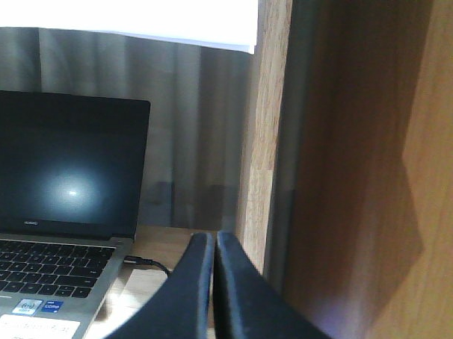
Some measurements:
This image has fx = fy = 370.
the keyboard horizontal side vs hand = left
forward gap from fingertips along the tool axis to the keyboard = 28.2 cm
TCP correction for the paper at <16, 336> = left: 17.9 cm, then down: 20.0 cm
Up/down (gripper camera) from the gripper's centerline to the keyboard = down
